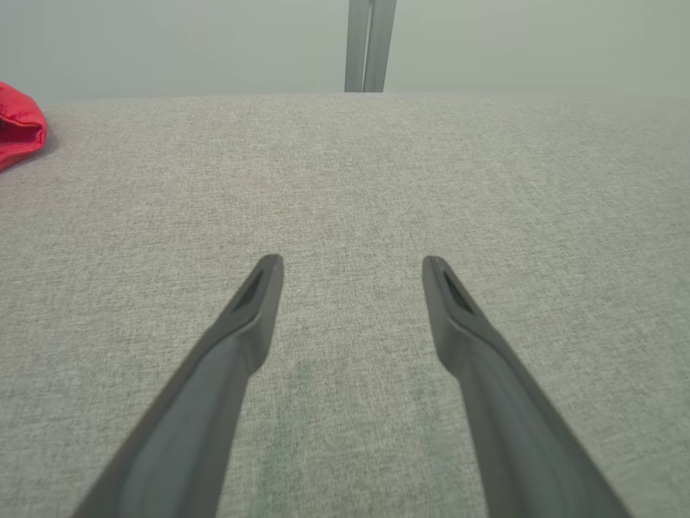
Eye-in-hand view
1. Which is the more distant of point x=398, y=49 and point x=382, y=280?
point x=398, y=49
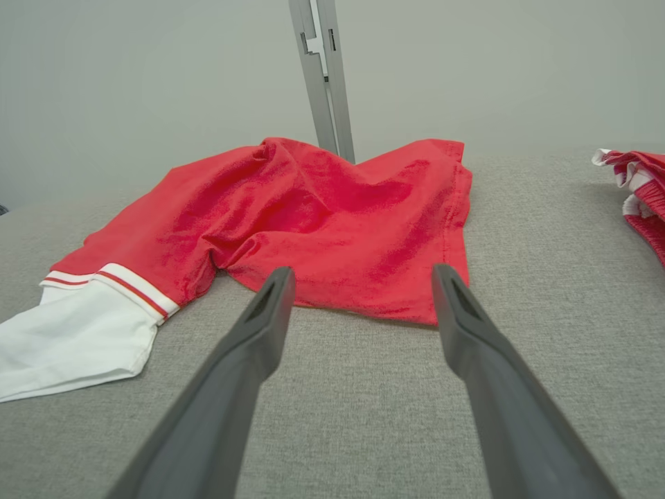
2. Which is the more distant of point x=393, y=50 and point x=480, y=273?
point x=393, y=50
